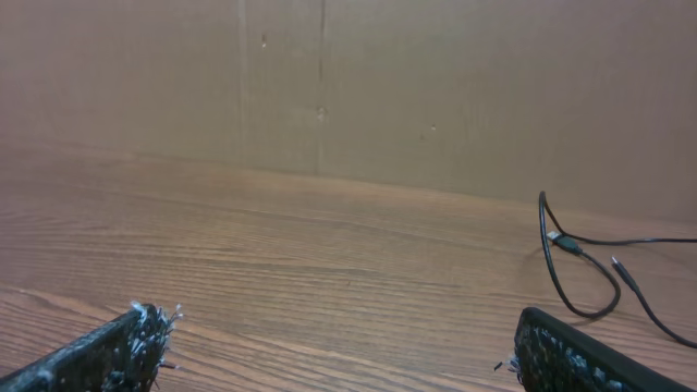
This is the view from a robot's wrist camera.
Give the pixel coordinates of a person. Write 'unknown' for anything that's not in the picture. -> unknown
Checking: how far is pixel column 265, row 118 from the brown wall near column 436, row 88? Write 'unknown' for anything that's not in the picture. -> 29.8 cm
